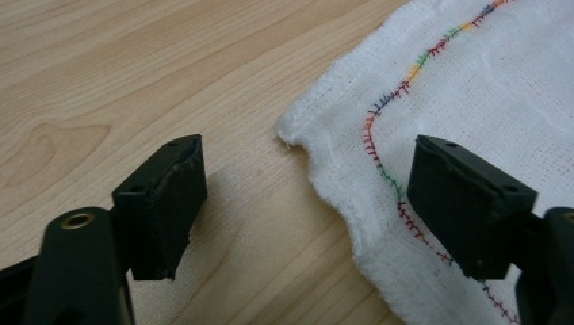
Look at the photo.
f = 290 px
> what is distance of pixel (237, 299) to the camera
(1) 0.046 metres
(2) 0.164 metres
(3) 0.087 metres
(3) 0.087 metres
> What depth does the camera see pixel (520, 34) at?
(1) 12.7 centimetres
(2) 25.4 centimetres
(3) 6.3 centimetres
(1) 12.7 centimetres
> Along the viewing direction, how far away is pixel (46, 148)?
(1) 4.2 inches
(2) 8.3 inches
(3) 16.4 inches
(1) 4.2 inches
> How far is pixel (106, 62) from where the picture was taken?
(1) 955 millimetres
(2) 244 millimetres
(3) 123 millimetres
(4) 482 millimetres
(3) 123 millimetres
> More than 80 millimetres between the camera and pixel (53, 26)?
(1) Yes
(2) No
(1) Yes
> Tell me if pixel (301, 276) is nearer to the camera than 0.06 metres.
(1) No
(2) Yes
(1) No
